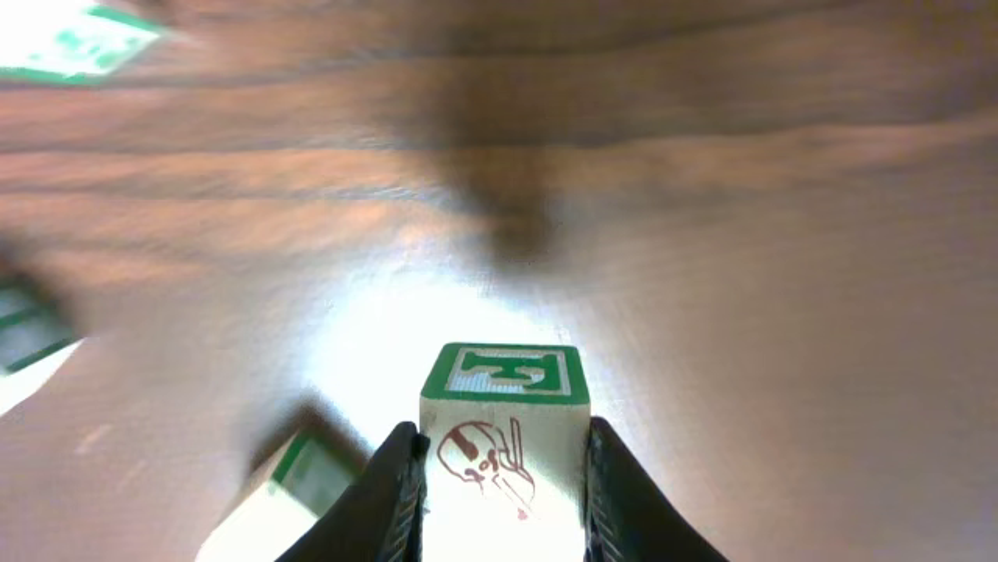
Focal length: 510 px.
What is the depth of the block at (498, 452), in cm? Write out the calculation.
Real size ≈ 2.7 cm
Endpoints: (428, 452), (583, 452)
Size in the image = 583 - 428 = 155 px
Depth = focal length * real size / size in the image = 510 * 2.7 / 155 = 8.9 cm
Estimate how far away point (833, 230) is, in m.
0.152
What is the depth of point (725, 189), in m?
0.149
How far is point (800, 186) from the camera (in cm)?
14.8
